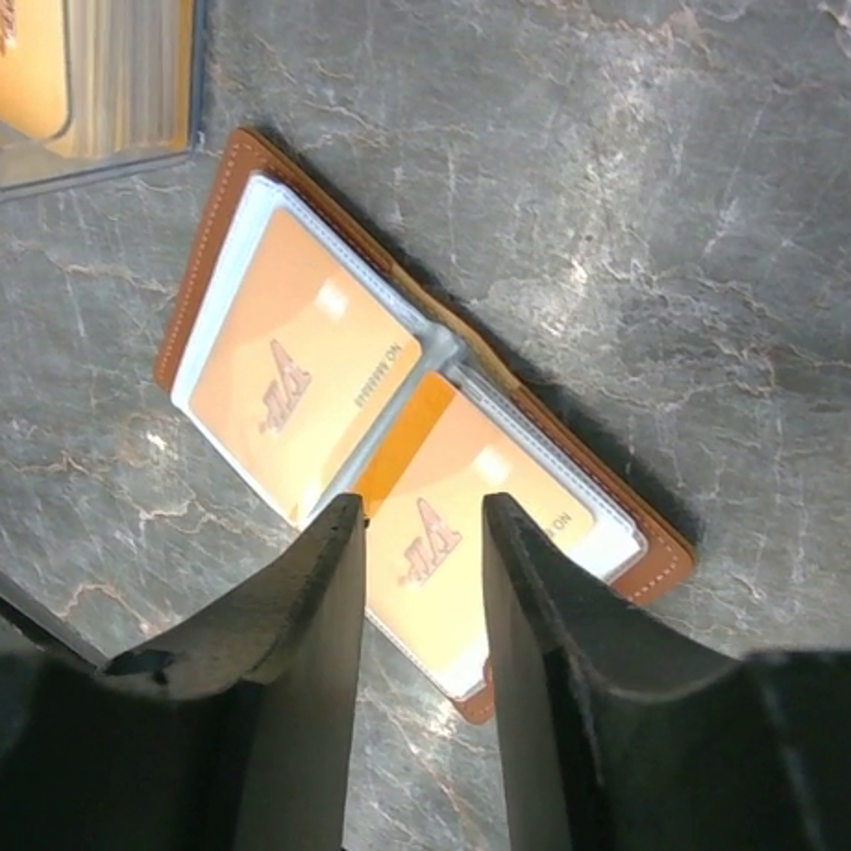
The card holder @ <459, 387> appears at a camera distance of 19 centimeters.
